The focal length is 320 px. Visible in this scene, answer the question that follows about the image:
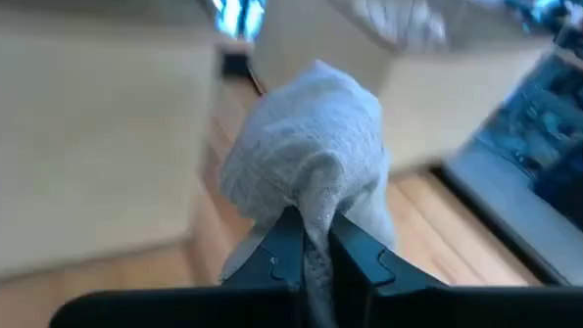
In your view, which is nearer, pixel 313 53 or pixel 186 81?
pixel 186 81

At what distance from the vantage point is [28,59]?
13.7cm

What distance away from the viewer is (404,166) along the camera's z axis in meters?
0.506

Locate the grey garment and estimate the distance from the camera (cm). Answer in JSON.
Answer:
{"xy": [308, 224], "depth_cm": 9.1}

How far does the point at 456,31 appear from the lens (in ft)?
1.685

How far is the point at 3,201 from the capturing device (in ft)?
0.602

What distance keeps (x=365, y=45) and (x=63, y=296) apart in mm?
335

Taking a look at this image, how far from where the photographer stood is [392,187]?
1.520 feet

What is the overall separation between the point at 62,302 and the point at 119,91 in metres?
0.172

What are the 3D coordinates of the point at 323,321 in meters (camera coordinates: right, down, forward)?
(0.008, 0.041, 0.082)

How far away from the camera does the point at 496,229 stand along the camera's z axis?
0.456 m

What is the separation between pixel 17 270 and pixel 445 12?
640 mm

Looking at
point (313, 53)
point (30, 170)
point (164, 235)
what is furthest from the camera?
point (313, 53)

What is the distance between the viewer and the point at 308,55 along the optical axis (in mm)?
404

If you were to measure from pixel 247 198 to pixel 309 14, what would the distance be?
330 mm

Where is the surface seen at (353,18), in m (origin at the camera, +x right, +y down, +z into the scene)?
(0.062, -0.146, 0.321)

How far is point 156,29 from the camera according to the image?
15.1 centimetres

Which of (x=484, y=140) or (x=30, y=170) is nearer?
(x=30, y=170)
